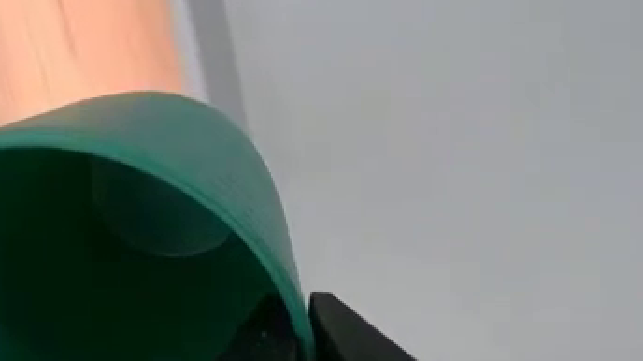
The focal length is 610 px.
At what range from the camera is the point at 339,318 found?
0.294 ft

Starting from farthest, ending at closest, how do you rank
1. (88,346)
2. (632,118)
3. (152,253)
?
(632,118), (152,253), (88,346)

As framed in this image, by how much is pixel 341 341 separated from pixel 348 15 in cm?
20.9

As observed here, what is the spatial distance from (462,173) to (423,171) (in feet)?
0.054

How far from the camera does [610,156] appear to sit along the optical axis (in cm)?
26.8

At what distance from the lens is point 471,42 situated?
26.6 centimetres

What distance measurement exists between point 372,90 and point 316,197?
0.053 meters

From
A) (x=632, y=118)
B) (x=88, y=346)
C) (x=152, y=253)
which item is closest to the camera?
(x=88, y=346)

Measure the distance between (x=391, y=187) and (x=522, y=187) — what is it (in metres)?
0.055

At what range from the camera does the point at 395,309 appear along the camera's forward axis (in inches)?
11.25

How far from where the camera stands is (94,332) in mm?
141

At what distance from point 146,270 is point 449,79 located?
6.35 inches

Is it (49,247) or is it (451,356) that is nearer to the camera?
(49,247)

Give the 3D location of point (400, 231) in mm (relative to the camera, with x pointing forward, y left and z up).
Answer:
(280, -35, -23)

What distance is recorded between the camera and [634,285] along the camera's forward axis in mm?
276

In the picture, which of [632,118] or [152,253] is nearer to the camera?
[152,253]

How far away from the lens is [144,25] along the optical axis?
277 millimetres

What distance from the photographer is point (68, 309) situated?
0.140 meters

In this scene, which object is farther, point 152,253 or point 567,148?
point 567,148

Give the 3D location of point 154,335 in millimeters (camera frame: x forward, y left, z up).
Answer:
(146, 42, -39)

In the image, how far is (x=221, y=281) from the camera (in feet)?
0.523

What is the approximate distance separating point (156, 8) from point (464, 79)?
0.141 metres

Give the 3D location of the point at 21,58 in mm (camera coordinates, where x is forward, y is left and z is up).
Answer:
(283, 147, 60)
